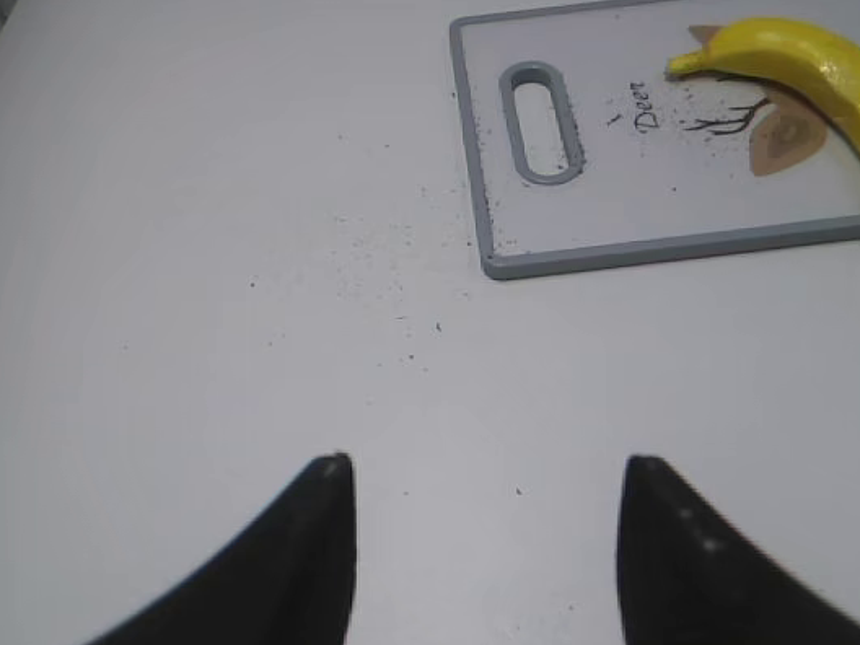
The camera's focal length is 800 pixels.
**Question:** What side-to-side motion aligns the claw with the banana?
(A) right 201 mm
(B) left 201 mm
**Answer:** A

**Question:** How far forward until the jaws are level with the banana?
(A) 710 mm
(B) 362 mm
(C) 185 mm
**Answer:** B

